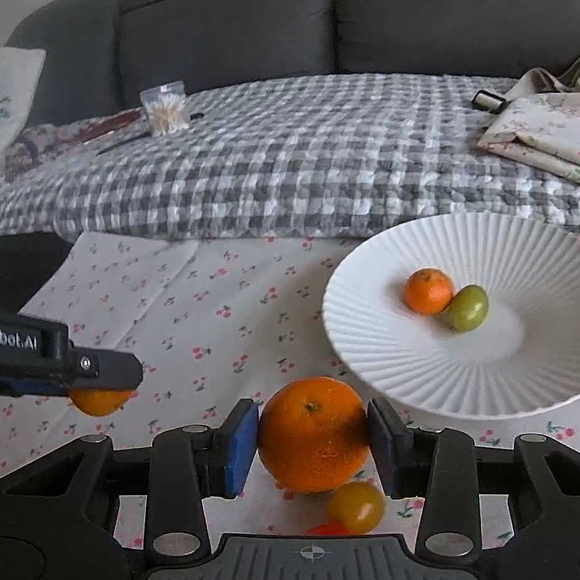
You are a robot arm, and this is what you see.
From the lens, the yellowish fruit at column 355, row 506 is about twenty-two centimetres away.
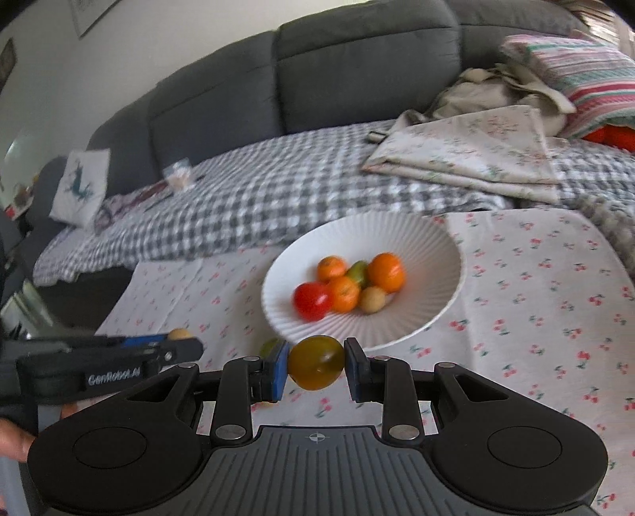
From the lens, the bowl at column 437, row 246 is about thirty-one centimetres away.
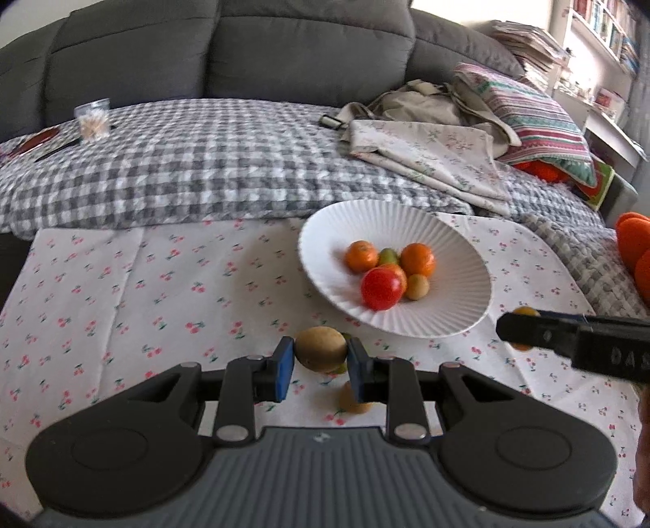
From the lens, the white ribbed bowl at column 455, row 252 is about thirty-four centimetres away.
